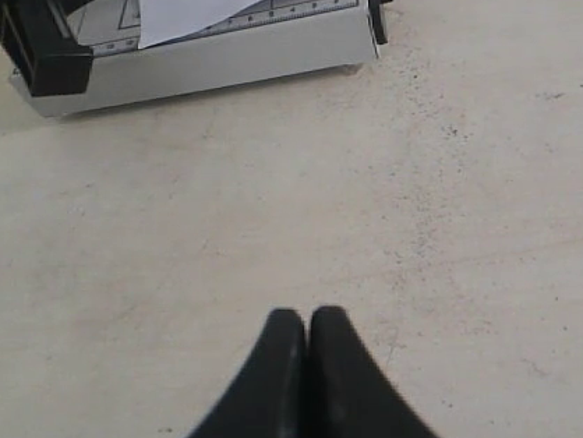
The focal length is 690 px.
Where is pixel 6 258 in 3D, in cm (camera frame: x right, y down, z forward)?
(-13.2, 1.8, 32.6)

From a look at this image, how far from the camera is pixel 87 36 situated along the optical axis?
337 millimetres

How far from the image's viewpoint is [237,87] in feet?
1.130

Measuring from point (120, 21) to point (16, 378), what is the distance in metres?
0.170

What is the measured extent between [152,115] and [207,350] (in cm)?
13.7

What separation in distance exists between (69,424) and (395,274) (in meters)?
0.136

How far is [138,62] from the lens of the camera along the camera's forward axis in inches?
12.78

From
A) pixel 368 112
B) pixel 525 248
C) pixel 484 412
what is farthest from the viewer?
pixel 368 112

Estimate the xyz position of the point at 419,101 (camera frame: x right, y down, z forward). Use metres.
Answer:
(0.058, -0.054, 0.308)

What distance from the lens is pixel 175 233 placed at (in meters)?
0.306

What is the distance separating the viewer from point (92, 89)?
0.342 m

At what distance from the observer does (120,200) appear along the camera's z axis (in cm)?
32.6

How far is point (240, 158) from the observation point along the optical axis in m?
0.319

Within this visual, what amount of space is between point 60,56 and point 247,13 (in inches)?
4.41

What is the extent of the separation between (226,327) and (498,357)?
103 millimetres

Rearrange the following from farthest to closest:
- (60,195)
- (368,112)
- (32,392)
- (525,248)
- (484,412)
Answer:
(60,195) > (368,112) > (32,392) > (525,248) > (484,412)

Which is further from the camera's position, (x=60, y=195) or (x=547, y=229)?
(x=60, y=195)

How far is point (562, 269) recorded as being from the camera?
0.813 feet

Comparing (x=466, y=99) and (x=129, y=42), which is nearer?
(x=466, y=99)

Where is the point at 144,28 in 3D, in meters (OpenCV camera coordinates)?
(-0.071, -0.092, 0.328)

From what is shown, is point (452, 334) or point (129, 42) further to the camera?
point (129, 42)

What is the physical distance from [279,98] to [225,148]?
0.121 feet

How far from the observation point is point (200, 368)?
268mm
